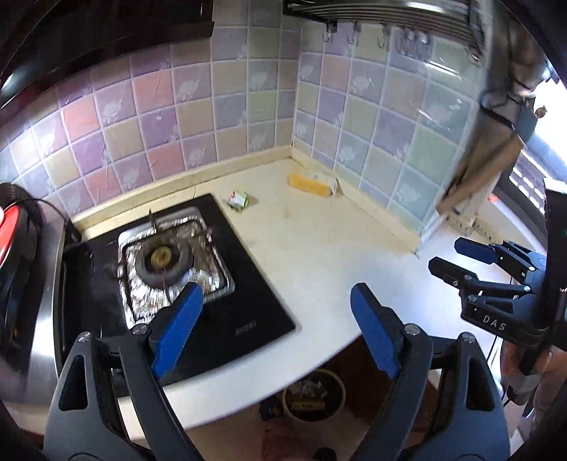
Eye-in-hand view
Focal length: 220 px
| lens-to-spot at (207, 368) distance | 27.6 cm. |
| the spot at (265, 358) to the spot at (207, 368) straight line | 9.5 cm. |
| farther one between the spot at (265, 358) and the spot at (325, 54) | The spot at (325, 54). |
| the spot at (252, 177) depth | 64.2 cm. |
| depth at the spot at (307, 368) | 29.1 cm. |
